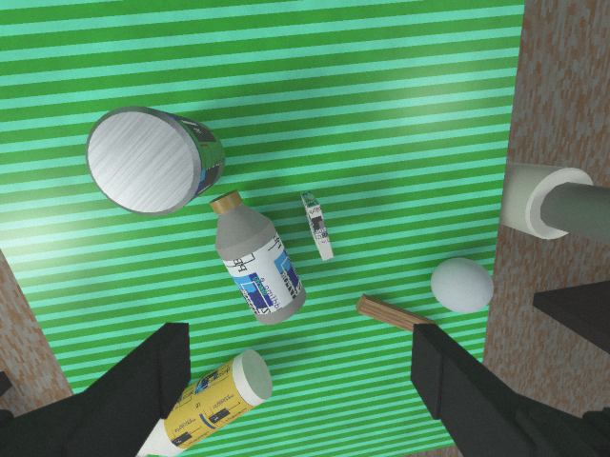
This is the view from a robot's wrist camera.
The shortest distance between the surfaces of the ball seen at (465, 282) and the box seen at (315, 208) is 0.147 meters.
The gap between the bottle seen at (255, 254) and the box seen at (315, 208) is 0.033 meters.
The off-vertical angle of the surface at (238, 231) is 55 deg.
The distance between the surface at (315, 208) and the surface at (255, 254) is 0.074 meters.
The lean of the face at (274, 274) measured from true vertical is 63 deg.
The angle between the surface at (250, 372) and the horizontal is 90 deg.
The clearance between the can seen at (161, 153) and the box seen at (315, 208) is 0.087 meters.
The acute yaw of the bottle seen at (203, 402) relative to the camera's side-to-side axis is 33 deg.
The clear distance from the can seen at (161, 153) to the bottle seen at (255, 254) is 0.011 meters.
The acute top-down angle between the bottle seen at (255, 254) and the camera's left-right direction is 67 deg.
